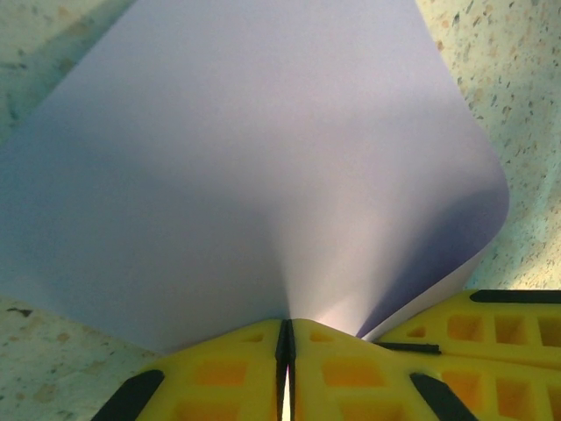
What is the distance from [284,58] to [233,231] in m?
0.04

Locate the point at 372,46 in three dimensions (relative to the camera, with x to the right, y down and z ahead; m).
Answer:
(0.021, -0.037, 0.076)

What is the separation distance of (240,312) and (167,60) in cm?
5.7

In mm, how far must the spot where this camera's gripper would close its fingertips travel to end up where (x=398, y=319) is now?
43

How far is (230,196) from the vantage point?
0.07 metres

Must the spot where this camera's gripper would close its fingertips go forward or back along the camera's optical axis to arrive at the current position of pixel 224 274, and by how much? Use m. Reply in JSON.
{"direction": "back", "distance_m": 0.017}

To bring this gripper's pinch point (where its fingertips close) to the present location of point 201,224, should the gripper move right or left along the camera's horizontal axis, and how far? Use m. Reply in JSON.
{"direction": "left", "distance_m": 0.017}

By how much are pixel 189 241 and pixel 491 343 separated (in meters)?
0.09

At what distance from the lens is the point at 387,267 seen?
0.10 m

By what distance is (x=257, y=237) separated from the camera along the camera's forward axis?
0.08m

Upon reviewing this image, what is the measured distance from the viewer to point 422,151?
0.10 metres

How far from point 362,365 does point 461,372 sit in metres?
0.04

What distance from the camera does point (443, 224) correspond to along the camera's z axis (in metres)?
0.11

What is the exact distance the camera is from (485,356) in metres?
0.10

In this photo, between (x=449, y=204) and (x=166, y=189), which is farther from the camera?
(x=449, y=204)

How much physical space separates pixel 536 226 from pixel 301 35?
0.485ft

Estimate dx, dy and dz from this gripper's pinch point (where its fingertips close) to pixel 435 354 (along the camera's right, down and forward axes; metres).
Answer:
(0.045, 0.009, 0.008)

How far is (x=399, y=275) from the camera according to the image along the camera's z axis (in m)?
0.11

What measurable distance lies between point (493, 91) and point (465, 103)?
0.01 metres

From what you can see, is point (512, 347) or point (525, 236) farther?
point (525, 236)

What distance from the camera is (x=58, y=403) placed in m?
0.07

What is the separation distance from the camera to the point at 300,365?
0.214ft

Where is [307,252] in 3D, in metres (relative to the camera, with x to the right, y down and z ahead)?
(0.007, 0.011, 0.087)

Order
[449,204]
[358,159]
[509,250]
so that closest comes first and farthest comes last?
[358,159]
[449,204]
[509,250]

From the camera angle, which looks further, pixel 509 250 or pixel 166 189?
pixel 509 250

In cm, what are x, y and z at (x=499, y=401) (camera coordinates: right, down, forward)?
(5.8, 5.1, 9.0)

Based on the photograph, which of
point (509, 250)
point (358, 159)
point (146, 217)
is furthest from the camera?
point (509, 250)
